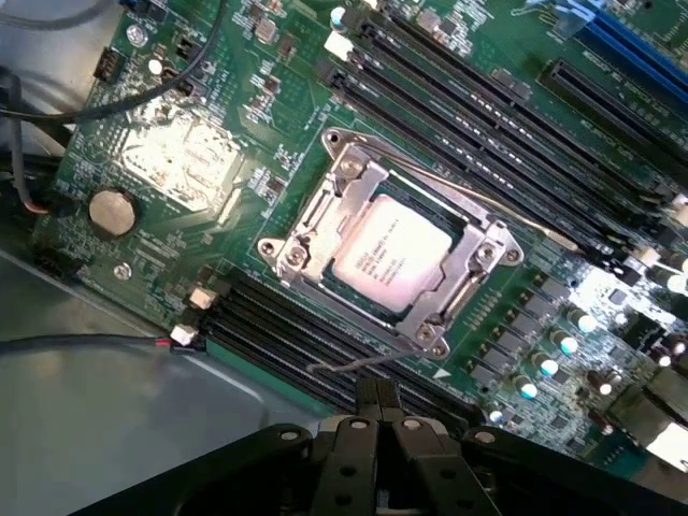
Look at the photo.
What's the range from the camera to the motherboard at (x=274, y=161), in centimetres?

18.0 cm from the camera.

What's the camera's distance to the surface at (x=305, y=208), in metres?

Close to 0.181 m.

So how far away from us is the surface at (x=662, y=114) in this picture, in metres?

I'd say 0.170 m.

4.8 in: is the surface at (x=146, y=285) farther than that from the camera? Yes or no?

yes

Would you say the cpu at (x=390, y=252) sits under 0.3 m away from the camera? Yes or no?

yes

